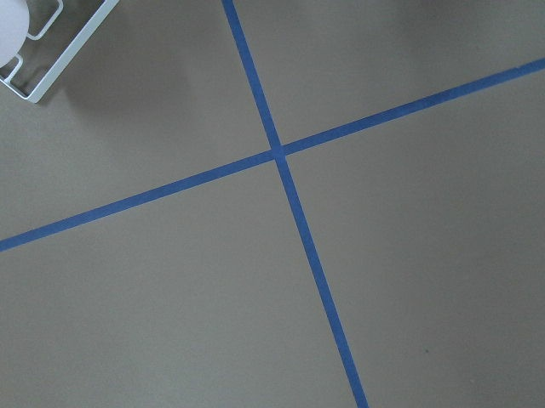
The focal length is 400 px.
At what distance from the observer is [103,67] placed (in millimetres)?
376

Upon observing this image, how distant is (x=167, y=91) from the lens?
0.375m

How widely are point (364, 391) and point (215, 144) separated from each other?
27.2 cm

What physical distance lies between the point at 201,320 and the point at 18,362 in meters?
0.184

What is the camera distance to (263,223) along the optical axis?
0.373 m

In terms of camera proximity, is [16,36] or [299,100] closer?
[16,36]

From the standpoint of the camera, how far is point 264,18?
0.371 m

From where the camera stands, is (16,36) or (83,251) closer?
(16,36)

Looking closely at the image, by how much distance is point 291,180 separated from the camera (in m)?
0.372

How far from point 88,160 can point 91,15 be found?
137 mm

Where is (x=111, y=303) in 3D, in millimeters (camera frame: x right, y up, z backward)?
(-155, -93, -379)

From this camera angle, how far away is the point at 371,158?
14.55 inches

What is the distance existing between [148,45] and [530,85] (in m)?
0.357

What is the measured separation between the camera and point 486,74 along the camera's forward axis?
365 mm

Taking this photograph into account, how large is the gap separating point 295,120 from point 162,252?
0.178 metres

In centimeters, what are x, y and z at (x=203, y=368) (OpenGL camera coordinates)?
(-6.6, -15.5, -37.7)

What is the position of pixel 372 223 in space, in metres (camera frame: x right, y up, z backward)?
(0.093, -0.016, -0.370)

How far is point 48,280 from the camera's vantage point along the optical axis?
0.380 m

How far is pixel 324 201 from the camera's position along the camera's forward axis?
1.219 feet

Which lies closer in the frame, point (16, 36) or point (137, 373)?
point (16, 36)

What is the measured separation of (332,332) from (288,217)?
11.7 cm
